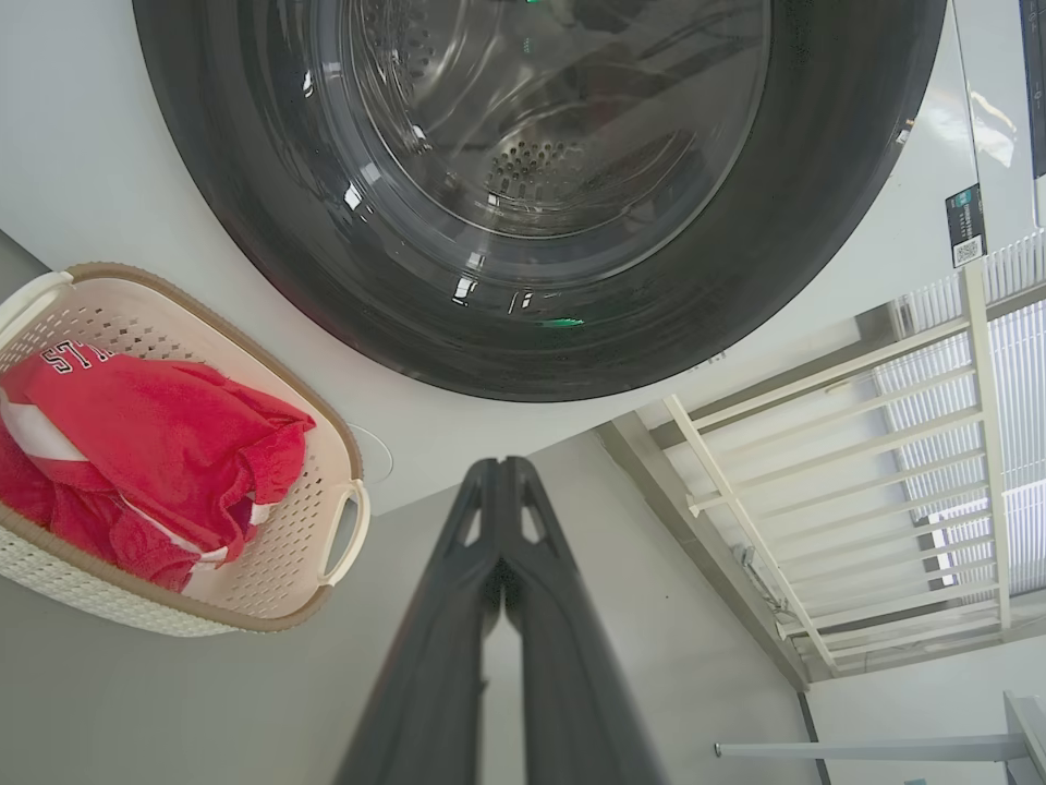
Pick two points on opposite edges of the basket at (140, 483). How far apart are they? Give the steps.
Actual span ≈ 23.8 cm
Edges: (72, 605), (230, 326)
Apparent span = √((230 - 72)² + (605 - 326)²) = 321 px
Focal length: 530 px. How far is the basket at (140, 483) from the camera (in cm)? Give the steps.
Distance from the camera = focal length × actual span / apparent span = 530 × 23.8 / 321 = 39.3 cm
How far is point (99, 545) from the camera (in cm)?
37.7
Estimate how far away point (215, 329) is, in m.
0.46
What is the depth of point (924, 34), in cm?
28.6
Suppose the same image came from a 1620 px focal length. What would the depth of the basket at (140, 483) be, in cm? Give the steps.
Distance from the camera = focal length × actual span / apparent span = 1620 × 23.8 / 321 = 120.1 cm
